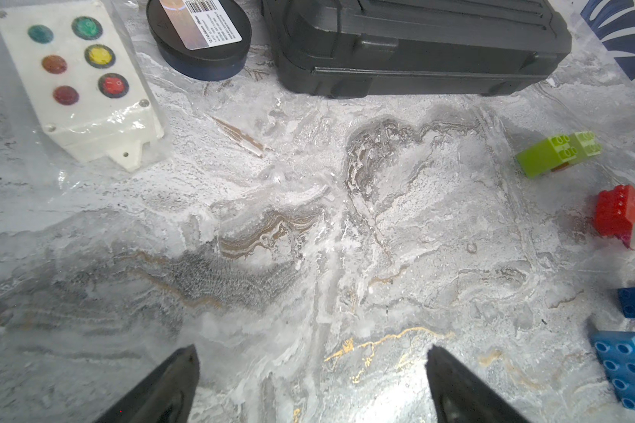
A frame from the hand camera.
Reading the camera's view from left to right, is the gripper reached before the long blue lego brick located at (618, 360)?
1. no
2. yes
=> 2
Is the long blue lego brick located at (618, 360) in the direction the gripper goes when it moves left in the camera image?
1. yes
2. no
=> 2
